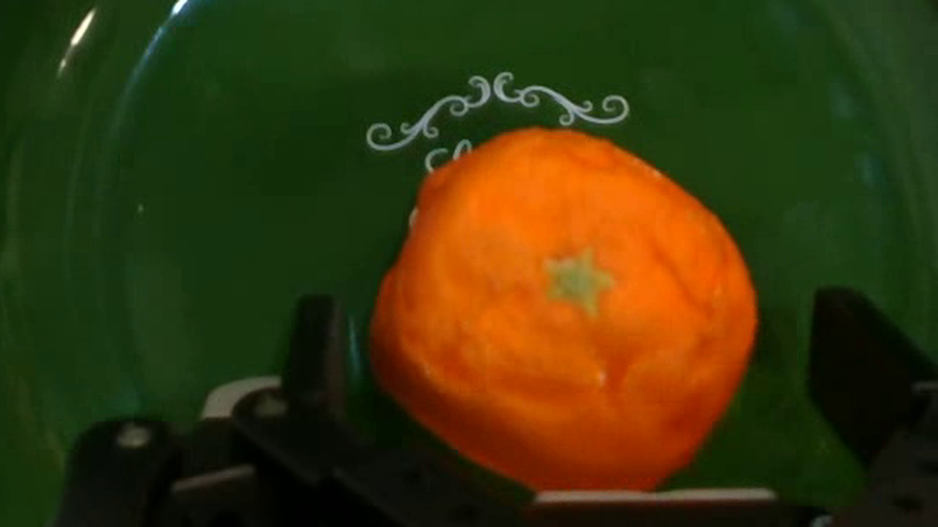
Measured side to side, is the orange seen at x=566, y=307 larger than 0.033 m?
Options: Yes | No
Yes
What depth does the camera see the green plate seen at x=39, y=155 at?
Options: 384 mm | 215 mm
215 mm
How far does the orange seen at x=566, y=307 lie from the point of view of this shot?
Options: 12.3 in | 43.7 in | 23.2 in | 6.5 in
6.5 in
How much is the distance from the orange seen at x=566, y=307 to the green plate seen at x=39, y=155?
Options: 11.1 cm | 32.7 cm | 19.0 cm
11.1 cm
